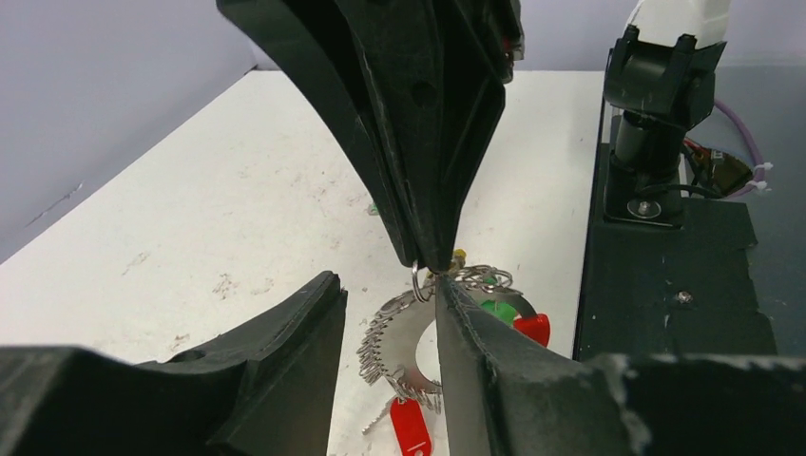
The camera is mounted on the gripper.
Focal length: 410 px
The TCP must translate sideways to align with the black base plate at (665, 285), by 233 mm right.
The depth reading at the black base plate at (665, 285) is 353 mm.
